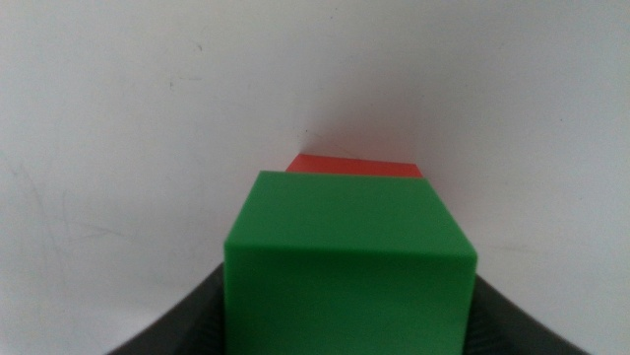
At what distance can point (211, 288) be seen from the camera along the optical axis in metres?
0.099

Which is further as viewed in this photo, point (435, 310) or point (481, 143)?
point (481, 143)

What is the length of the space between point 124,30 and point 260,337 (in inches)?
5.41

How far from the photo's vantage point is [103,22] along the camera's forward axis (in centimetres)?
17.5

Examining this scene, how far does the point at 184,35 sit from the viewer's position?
0.173 m

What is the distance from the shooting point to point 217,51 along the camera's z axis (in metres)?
0.173

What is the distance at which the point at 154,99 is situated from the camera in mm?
179

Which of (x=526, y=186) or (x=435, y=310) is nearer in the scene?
(x=435, y=310)

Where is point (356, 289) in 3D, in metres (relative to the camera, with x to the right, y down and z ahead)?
(0.010, 0.022, 0.090)

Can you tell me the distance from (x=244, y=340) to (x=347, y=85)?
10.8 cm

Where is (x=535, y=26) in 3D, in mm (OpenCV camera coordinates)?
(82, -55, 161)

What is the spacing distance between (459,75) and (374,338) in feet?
0.364

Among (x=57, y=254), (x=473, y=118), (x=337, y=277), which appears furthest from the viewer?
(x=57, y=254)

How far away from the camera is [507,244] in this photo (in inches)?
6.97

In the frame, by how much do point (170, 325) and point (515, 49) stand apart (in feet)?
0.487

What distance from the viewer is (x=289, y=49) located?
6.71 inches

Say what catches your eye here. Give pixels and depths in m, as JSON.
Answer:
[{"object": "green block", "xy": [349, 266], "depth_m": 0.089}]

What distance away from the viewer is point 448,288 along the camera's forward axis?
92 millimetres
